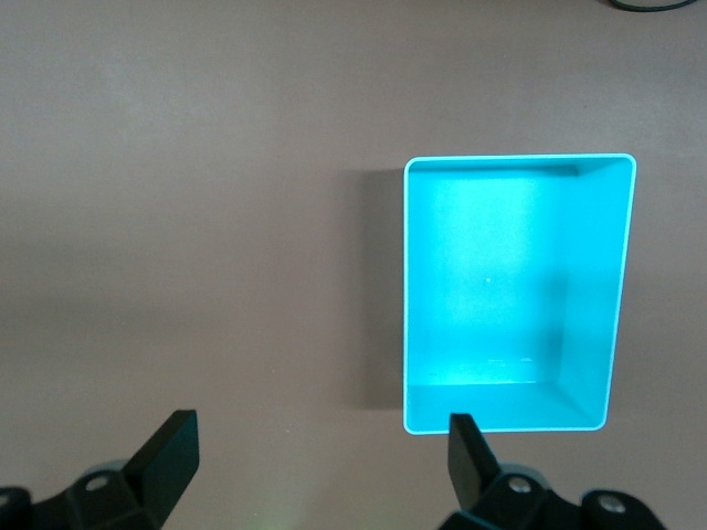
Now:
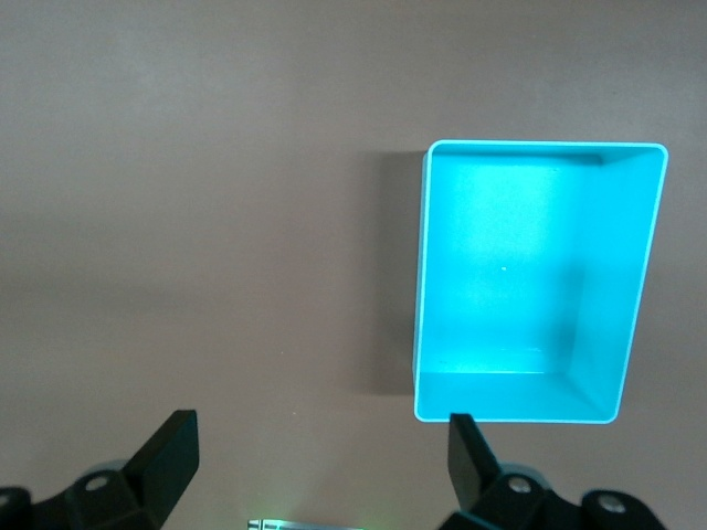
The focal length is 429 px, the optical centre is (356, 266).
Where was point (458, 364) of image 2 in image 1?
[448, 376]
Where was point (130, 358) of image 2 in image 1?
[123, 381]
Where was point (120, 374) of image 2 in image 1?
[114, 397]
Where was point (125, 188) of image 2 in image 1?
[115, 214]
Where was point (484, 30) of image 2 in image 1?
[456, 51]
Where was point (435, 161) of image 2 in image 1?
[413, 178]
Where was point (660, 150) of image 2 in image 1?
[628, 160]
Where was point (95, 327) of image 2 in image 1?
[88, 351]
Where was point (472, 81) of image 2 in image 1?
[447, 100]
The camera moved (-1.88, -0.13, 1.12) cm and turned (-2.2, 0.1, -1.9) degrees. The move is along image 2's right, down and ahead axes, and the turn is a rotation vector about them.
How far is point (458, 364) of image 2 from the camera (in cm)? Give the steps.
Same point in image 1: (448, 376)
Lens distortion: small
With the camera's turn undone = (448, 376) rotated by (2.2, -0.1, 1.9) degrees = (443, 362)
Parallax in x = 443 - 458 = -15 px
Pixels from centre = 443 - 356 = 87 px
Depth = (focal length · move right - pixels from centre · move ahead) / parallax = (429 · (-1.88) - 87 · 1.12) / (-15) = (-806.52 - 97.44) / (-15) = -903.96 / (-15) = 60.3 cm
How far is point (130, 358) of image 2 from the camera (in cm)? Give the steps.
Same point in image 1: (123, 381)
Lens distortion: small
With the camera's turn undone = (123, 381) rotated by (2.2, -0.1, 1.9) degrees = (121, 356)
Parallax in x = 121 - 130 = -9 px, too small to triangulate
Estimated depth ≈ 59.5 cm
